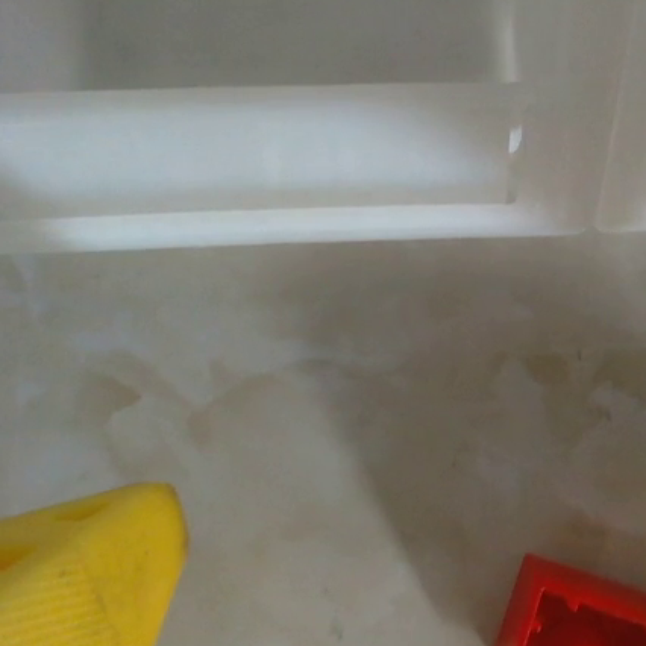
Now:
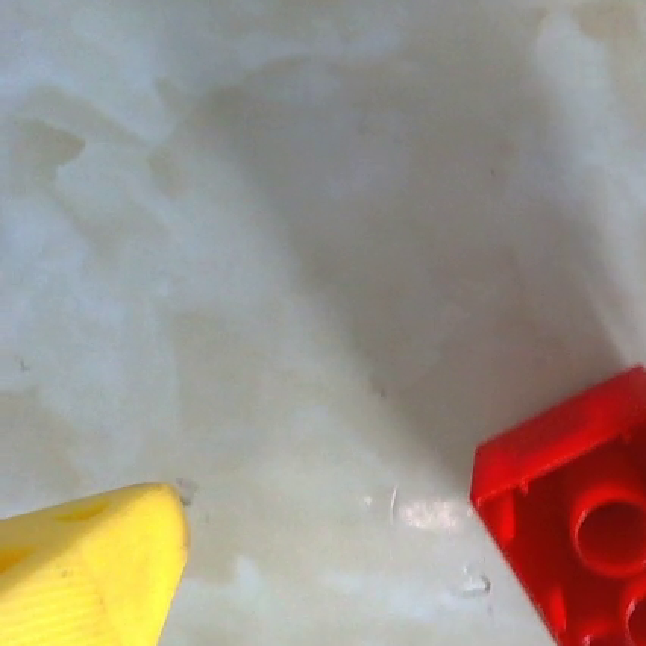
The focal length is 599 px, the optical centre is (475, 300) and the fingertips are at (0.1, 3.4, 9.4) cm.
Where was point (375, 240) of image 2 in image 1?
[355, 504]
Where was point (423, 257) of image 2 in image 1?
[391, 522]
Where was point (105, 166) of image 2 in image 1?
[152, 416]
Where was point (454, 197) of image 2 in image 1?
[422, 478]
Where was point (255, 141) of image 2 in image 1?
[277, 416]
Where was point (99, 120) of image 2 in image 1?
[157, 381]
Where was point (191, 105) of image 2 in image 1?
[234, 382]
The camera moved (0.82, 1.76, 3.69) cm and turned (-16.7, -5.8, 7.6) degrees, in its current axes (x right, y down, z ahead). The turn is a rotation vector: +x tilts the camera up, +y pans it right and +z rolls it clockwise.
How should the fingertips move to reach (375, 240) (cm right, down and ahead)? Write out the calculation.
In image 1: (355, 504)
Lens distortion: small
With the camera's turn undone = (355, 504) rotated by (16.7, 5.8, -7.6) degrees = (437, 330)
Shift in y = 330 − 240 = 90 px
Pixels from centre = 330 − 300 = 30 px
Depth = (focal length × move down − pixels from centre × move ahead) / shift = (599 × 1.76 − 30 × 3.69) / 90 = (1054.24 − 110.7) / 90 = 943.54 / 90 = 10.5 cm
Right of the camera = (x − centre x) × depth / focal length = (375 − 475) × 10.5 / 599 = -1.8 cm
Down from the camera = (y − centre y) × depth / focal length = (240 − 300) × 10.5 / 599 = -1.1 cm
Offset = (right, down, depth) − fingertips = (-1.8, -1.1, 10.5) − (0.1, 3.4, 9.4) = (-1.9, -4.5, 1.1) cm
If I closed now, would that point be between the fingertips? no
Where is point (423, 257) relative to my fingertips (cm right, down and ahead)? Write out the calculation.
In image 1: (391, 522)
Lens distortion: small
With the camera's turn undone = (391, 522) rotated by (16.7, 5.8, -7.6) degrees = (473, 342)
Shift in y = 342 − 257 = 85 px
Pixels from centre = 342 − 300 = 42 px
Depth = (focal length × move down − pixels from centre × move ahead) / shift = (599 × 1.76 − 42 × 3.69) / 85 = (1054.24 − 154.98) / 85 = 899.26 / 85 = 10.6 cm
Right of the camera = (x − centre x) × depth / focal length = (423 − 475) × 10.6 / 599 = -0.9 cm
Down from the camera = (y − centre y) × depth / focal length = (257 − 300) × 10.6 / 599 = -0.8 cm
Offset = (right, down, depth) − fingertips = (-0.9, -0.8, 10.6) − (0.1, 3.4, 9.4) = (-1.0, -4.2, 1.2) cm
If I closed now, would that point be between the fingertips? no
